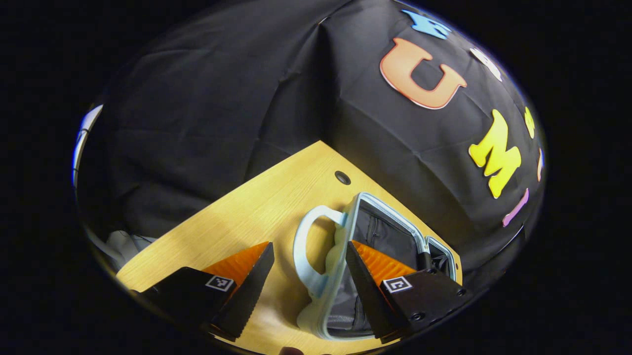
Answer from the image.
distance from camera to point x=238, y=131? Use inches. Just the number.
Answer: 17.8
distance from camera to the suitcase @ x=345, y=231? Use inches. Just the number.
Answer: 7.1
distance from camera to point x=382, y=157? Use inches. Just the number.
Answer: 18.4
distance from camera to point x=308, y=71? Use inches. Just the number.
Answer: 15.5
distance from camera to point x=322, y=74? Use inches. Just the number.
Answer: 15.6
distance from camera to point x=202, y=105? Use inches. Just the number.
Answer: 12.6
